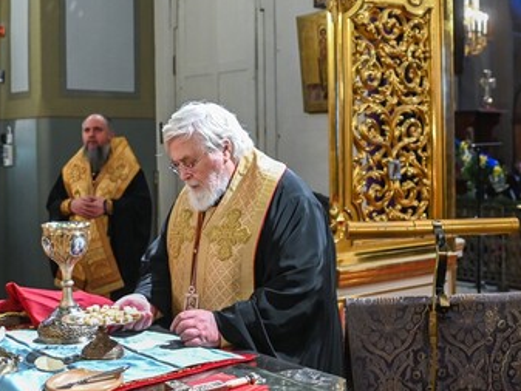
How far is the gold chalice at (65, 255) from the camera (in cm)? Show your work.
Edges: (65, 221), (65, 344)
Actual size ≈ 35.1 cm
Size in pixels = 344 - 221 = 123 px
Focal length ≈ 810 px
Depth = focal length · actual size / size in pixels = 810 · 35.1 / 123 = 231.1 cm
